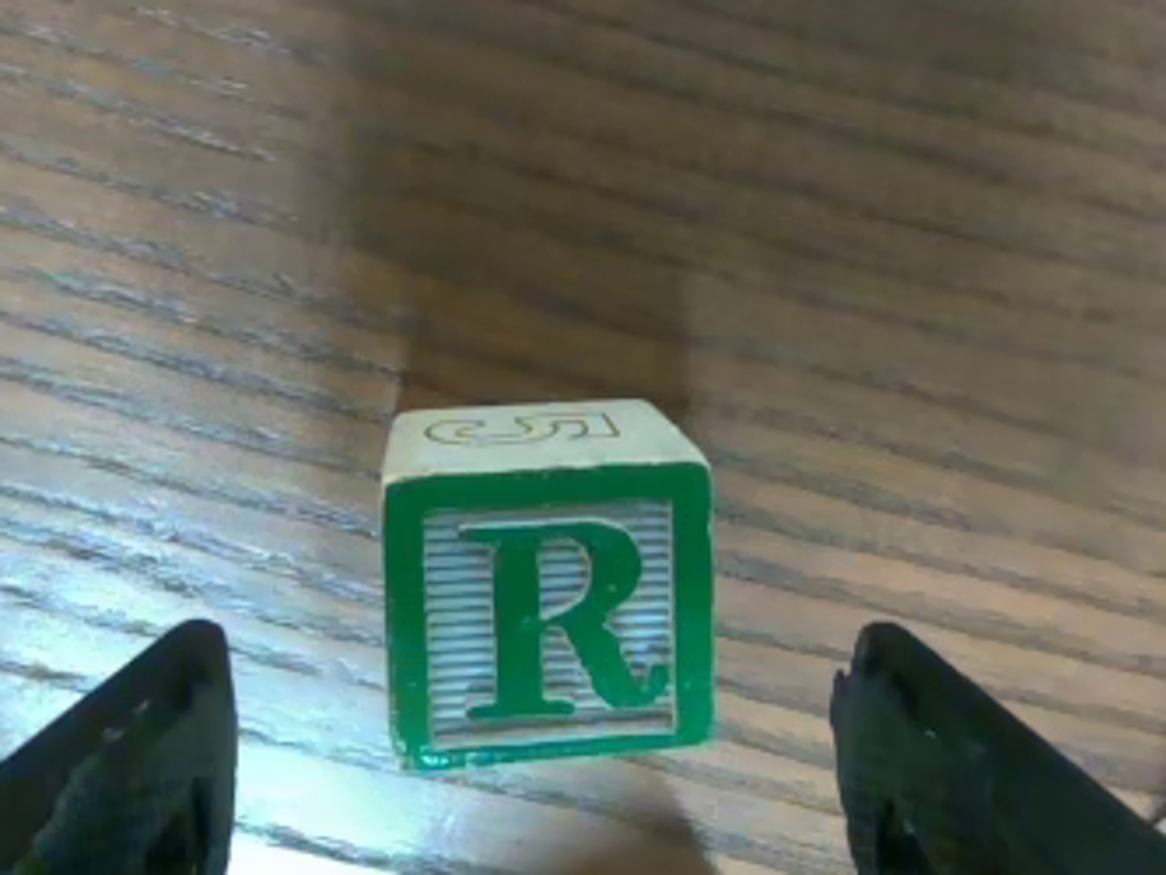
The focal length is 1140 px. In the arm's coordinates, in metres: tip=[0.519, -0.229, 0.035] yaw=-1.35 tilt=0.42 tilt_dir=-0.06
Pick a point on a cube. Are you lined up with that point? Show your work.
Cube: at (547, 568)
Spot straight below the gripper: (511, 662)
Error right in the image ≈ 0.003 m
Error up in the image ≈ 0.009 m
Image right, in the arm's axes = (cos(yaw), sin(yaw)) = (cos(-1.35), sin(-1.35)) = (0.219, -0.976)
Image up, in the arm's axes = (-sin(yaw), cos(yaw)) = (0.976, 0.219)
Move = error right * image right + error up * image up = 0.003 * (0.219, -0.976) + 0.009 * (0.976, 0.219) = (0.009, -0.001) m
Goal = tip + move = (0.519, -0.229) + (0.009, -0.001) = (0.528, -0.230) m
Distance to move = sqrt(0.009^2 + (-0.001)^2) = 0.009 m
Lined up (within 0.02 m)? 0.009 < 0.02, so yes
